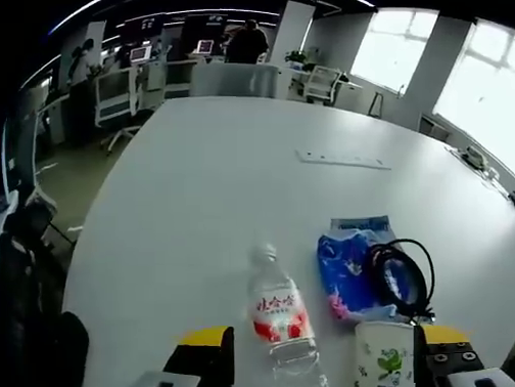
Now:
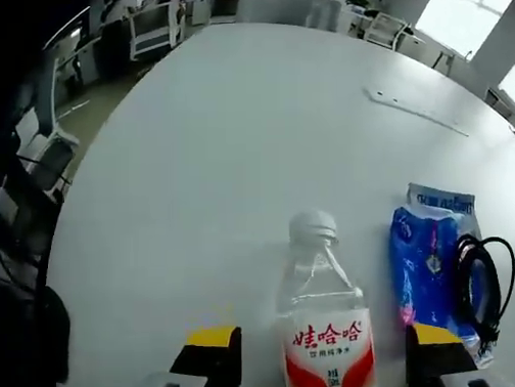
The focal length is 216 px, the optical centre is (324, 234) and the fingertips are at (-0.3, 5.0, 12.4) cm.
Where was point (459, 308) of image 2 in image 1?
[383, 295]
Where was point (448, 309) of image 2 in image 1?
[373, 298]
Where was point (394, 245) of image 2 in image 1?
[322, 262]
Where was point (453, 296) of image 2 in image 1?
[375, 287]
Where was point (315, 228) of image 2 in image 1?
[263, 251]
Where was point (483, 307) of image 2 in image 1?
[412, 295]
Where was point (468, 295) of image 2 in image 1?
[388, 285]
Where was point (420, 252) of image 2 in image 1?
[345, 263]
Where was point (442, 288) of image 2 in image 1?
[364, 283]
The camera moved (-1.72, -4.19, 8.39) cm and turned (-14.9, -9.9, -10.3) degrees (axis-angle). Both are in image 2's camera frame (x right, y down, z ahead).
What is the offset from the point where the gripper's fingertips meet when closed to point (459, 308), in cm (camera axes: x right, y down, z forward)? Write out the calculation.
Match in image 1: (383, 295)
Lens distortion: too large to triangulate
Depth ≈ 15.2 cm
Right of the camera ≈ 11.6 cm
Down from the camera ≈ 6.4 cm
Offset = (right, down, depth) − fingertips = (11.6, 6.4, 15.2) − (-0.3, 5.0, 12.4) = (11.9, 1.4, 2.8) cm
Is that point where the fingertips would close? no
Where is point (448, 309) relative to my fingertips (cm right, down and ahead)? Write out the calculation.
Match in image 1: (373, 298)
Lens distortion: too large to triangulate
Depth ≈ 15.4 cm
Right of the camera ≈ 10.5 cm
Down from the camera ≈ 6.4 cm
Offset = (right, down, depth) − fingertips = (10.5, 6.4, 15.4) − (-0.3, 5.0, 12.4) = (10.8, 1.4, 3.0) cm
Is that point where the fingertips would close? no
